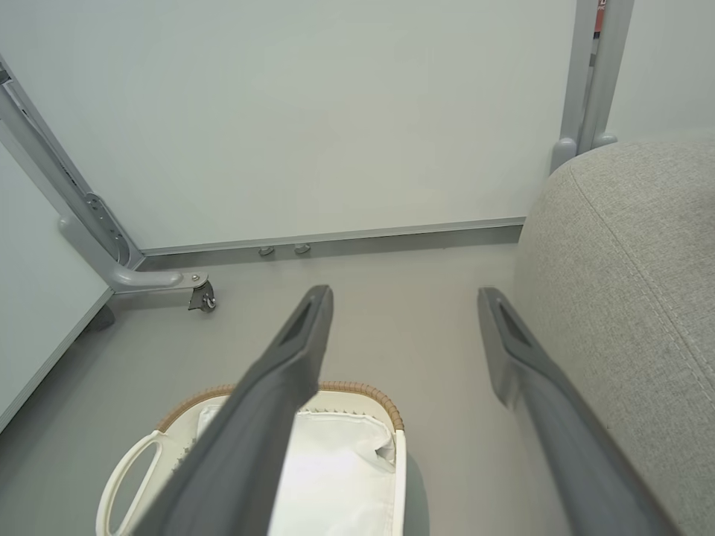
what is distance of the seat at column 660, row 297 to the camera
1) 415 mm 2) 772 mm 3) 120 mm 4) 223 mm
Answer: 4)
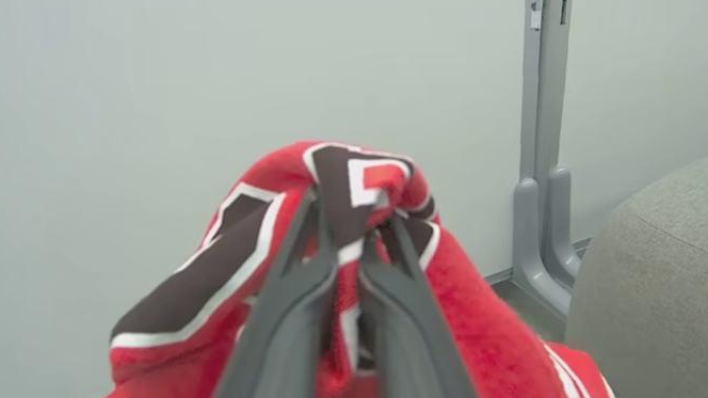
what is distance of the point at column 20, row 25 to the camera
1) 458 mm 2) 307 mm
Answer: 1)
